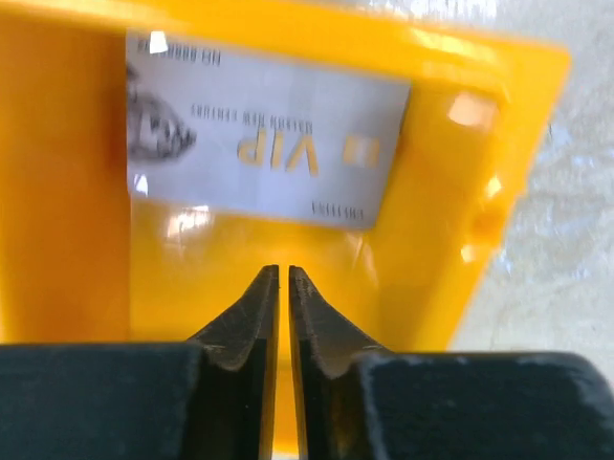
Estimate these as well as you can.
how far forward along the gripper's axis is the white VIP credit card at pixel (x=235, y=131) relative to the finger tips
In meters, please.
0.023 m.
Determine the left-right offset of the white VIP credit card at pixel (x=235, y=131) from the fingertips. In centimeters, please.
1.5 cm left.
